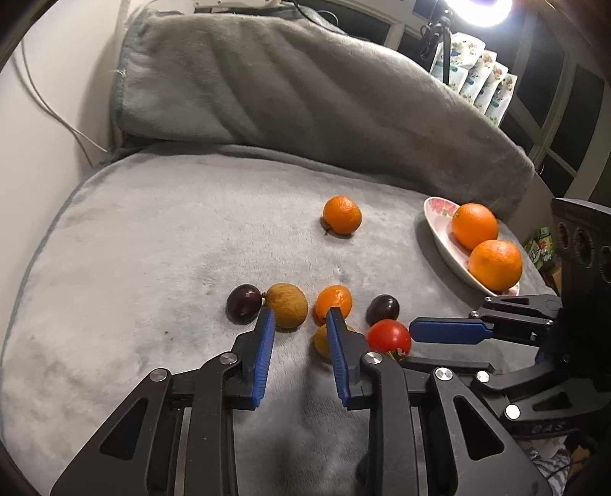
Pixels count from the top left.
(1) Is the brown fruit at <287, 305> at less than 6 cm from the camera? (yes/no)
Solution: No.
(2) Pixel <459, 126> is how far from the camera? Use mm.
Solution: 267 mm.
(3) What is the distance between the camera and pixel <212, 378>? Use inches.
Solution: 2.6 in.
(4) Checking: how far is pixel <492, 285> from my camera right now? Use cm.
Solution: 19.0 cm.
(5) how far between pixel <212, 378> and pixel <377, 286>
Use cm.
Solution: 15.4 cm.
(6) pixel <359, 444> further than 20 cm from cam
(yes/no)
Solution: No.
